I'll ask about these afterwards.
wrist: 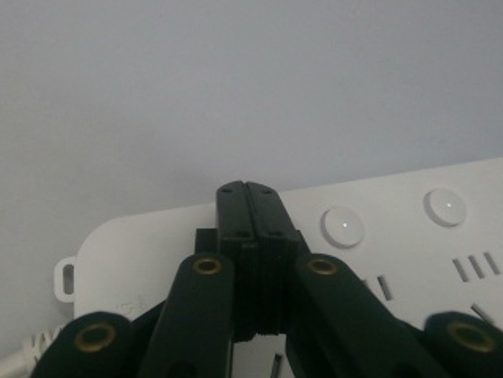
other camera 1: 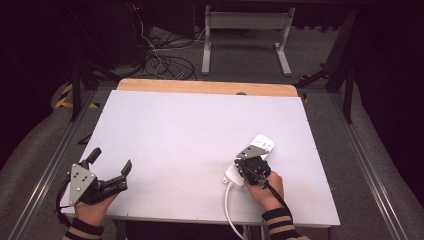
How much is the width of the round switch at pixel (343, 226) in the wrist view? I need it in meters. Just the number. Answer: 0.015
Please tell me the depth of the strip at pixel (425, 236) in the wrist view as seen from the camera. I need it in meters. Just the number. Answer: 0.123
